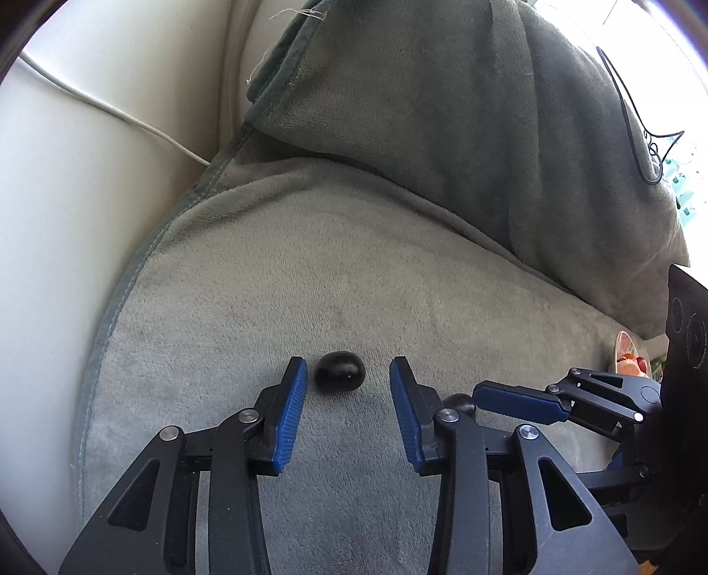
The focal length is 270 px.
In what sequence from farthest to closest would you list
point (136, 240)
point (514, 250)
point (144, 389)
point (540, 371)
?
point (514, 250) → point (540, 371) → point (136, 240) → point (144, 389)

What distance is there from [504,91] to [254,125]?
156 millimetres

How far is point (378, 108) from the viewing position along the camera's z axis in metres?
0.14

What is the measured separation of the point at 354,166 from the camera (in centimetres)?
18.5

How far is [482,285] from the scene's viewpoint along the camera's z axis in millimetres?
191

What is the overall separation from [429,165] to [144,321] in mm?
201

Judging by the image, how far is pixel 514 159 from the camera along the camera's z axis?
14.3 cm

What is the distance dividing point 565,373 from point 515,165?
18.3 centimetres

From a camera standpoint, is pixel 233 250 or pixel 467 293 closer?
pixel 233 250

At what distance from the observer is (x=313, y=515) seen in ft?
0.29

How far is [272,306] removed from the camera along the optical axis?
13.2 centimetres

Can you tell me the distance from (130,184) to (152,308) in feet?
0.24

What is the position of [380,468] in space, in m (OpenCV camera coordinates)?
(0.014, 0.083, 0.109)

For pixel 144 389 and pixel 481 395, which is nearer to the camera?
pixel 144 389

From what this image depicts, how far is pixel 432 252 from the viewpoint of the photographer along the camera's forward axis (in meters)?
0.19

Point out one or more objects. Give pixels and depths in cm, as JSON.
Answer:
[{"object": "dark fruit", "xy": [340, 377], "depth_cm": 11.0}]

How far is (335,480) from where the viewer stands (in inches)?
3.96

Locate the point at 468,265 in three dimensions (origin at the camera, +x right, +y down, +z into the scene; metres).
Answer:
(0.092, -0.021, 0.196)
